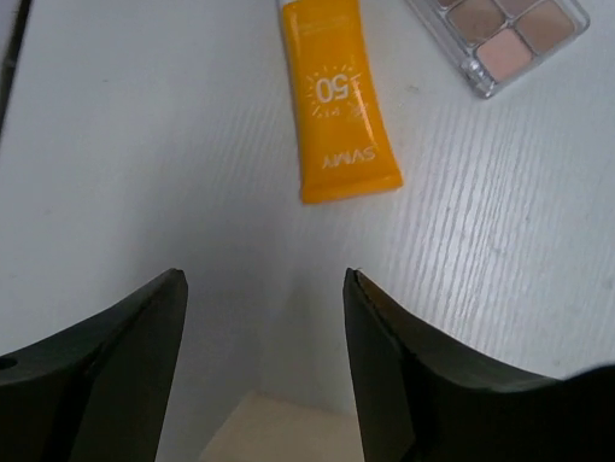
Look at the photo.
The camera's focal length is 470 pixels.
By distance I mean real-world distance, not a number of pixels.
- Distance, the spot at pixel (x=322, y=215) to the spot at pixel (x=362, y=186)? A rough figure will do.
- 1 in
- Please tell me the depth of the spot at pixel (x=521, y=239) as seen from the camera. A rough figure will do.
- 8 in
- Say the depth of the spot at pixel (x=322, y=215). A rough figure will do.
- 9 in
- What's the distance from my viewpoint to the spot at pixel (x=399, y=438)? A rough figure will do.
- 3 in
